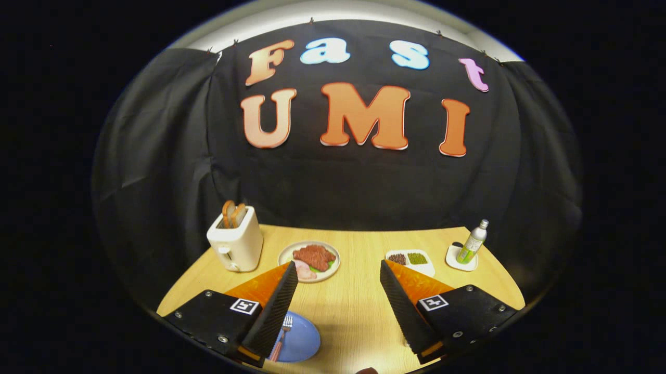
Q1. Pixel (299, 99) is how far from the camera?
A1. 60.5 centimetres

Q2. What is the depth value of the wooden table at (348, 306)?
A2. 34.1 centimetres

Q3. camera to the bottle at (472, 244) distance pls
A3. 39.0 centimetres

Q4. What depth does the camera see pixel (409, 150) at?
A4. 64.0 centimetres

